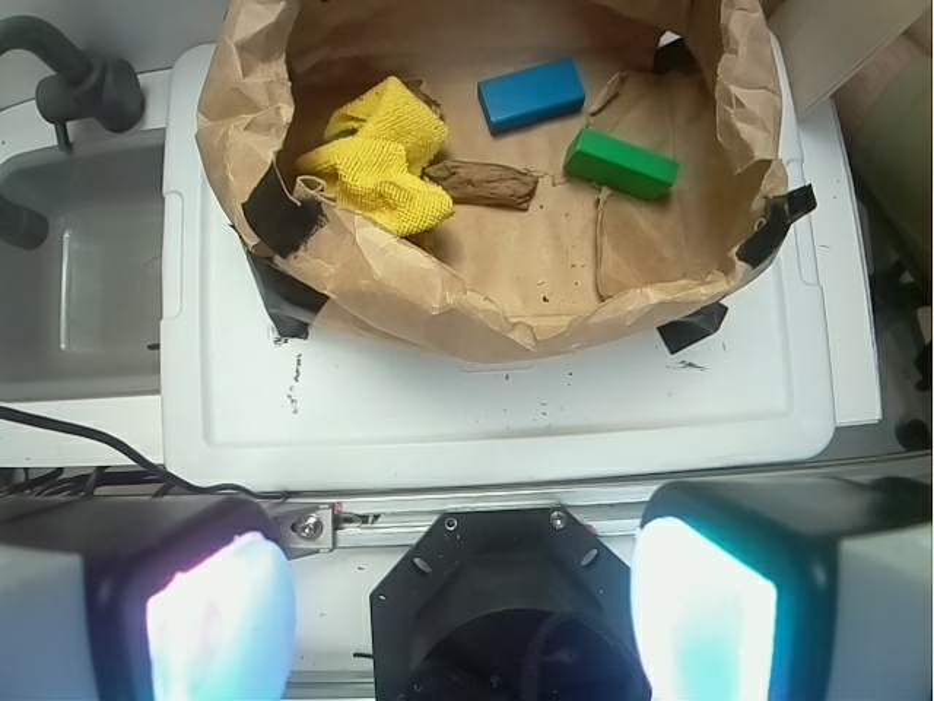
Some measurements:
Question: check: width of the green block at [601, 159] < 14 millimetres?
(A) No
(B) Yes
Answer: (A) No

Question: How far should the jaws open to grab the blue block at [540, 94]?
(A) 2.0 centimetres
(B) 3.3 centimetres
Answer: (B) 3.3 centimetres

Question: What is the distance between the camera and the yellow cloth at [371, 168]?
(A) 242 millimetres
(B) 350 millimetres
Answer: (A) 242 millimetres

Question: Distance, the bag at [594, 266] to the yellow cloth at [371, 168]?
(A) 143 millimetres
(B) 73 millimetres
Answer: (A) 143 millimetres

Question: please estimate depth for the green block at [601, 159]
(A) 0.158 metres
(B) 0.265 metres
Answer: (B) 0.265 metres

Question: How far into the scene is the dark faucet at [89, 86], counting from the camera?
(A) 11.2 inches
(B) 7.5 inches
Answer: (A) 11.2 inches

